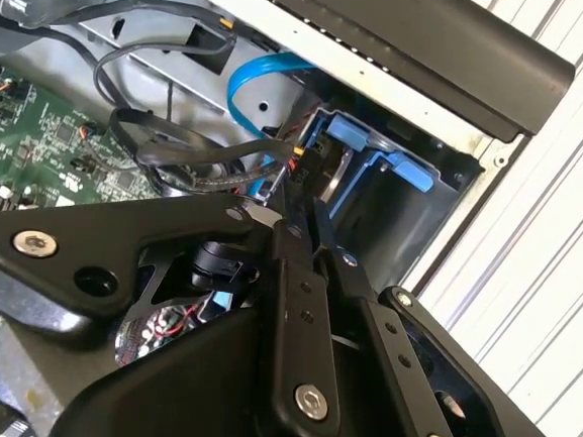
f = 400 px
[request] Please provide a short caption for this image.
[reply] Black gripper working inside an open computer case
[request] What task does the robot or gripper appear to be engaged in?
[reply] Handling a cable connector inside a computer
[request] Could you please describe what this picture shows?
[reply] A black mechanical gripper reaches into an open computer chassis containing a green circuit board, black cables, a blue cable and a bay with blue plastic parts, beside a white slatted surface.
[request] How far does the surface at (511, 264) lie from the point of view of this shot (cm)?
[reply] 32.6 centimeters
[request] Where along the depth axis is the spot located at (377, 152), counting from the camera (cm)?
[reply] 18.1 centimeters
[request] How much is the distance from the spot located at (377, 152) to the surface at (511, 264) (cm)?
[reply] 21.3 centimeters
